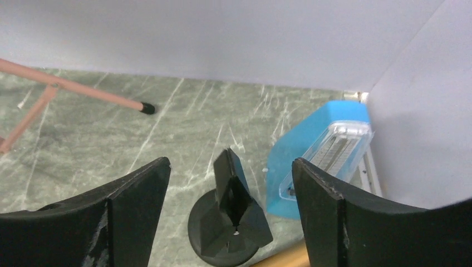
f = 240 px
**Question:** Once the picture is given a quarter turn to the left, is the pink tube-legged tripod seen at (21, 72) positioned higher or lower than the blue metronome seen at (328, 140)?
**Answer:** lower

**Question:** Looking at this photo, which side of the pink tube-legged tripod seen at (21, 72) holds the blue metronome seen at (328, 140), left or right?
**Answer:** right

